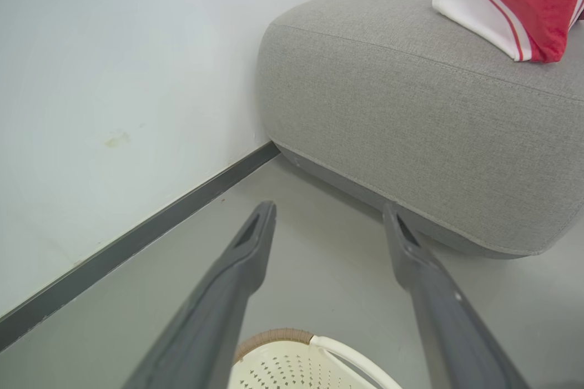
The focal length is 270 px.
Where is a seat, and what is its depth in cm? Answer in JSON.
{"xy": [443, 129], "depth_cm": 33.3}
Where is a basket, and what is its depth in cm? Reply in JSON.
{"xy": [281, 358], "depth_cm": 29.9}
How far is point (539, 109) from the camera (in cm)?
27.9
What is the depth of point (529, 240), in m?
0.35
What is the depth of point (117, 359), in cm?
38.5
